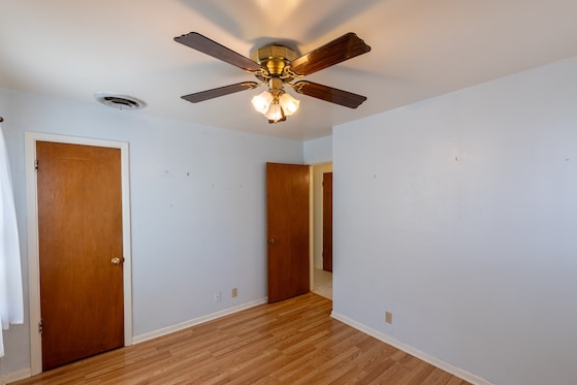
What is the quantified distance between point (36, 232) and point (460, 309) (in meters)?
3.66

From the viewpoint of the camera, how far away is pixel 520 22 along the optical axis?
137 centimetres

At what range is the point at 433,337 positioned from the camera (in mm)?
2331

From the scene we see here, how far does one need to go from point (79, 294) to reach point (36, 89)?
1803 millimetres

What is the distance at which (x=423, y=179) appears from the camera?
246 centimetres

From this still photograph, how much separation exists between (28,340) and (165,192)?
5.48 feet

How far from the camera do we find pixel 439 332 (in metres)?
2.29

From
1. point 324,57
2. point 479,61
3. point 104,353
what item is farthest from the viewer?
point 104,353

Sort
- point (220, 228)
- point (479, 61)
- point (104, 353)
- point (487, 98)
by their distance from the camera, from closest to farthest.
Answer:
1. point (479, 61)
2. point (487, 98)
3. point (104, 353)
4. point (220, 228)

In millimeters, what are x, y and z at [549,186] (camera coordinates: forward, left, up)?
(1775, -1768, 38)

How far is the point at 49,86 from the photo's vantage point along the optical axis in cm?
214

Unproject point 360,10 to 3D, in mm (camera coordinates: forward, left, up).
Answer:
(1274, -340, 849)

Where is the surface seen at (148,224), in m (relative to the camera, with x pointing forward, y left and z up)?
(2.81, 1.49, -0.35)

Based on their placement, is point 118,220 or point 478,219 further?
point 118,220

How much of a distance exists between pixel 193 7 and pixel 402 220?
2.36m

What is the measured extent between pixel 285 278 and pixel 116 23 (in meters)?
3.31

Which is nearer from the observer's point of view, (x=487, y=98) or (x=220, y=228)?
(x=487, y=98)

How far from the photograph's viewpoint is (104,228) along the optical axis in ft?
8.42

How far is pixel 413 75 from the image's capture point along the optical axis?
1960 mm

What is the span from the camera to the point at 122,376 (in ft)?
7.19

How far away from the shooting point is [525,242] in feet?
6.13

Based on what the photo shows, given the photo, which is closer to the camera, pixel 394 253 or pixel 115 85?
pixel 115 85

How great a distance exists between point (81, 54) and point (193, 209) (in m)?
1.79
